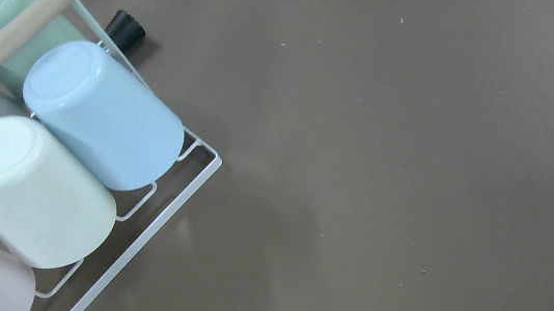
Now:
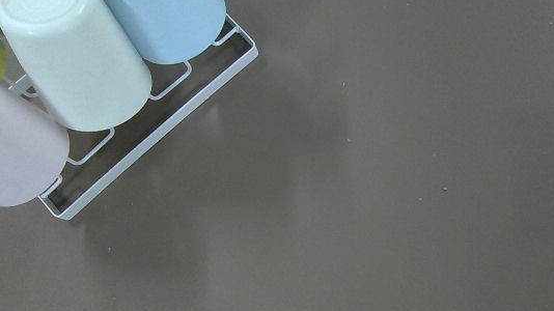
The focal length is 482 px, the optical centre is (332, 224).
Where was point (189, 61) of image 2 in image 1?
[154, 180]
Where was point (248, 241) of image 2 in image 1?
out of view
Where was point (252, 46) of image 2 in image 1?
[215, 156]
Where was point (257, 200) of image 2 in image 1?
[236, 308]
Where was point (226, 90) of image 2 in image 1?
[194, 201]
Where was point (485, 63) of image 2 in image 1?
[442, 144]
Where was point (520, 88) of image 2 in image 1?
[479, 163]
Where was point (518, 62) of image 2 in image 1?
[473, 139]
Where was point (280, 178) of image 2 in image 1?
[257, 283]
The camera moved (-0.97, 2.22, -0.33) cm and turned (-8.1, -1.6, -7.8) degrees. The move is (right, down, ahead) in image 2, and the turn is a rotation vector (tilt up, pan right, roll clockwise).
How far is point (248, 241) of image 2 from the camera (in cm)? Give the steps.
Same point in image 1: out of view, so can't triangulate
Depth by eye: about 39.7 cm
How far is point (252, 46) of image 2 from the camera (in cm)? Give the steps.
Same point in image 1: (215, 156)
Lens distortion: small
Corrected for the turn = (215, 156) rotated by (8.1, 1.6, 7.8) degrees = (241, 70)
Disparity in y = 70 - 46 = 24 px
Pixels from centre = 70 - 224 = -154 px
Depth = (focal length * move down - pixels from centre * move ahead) / disparity = (482 * 2.22 - (-154) * (-0.33)) / 24 = (1070.04 - 50.82) / 24 = 1019.22 / 24 = 42.5 cm
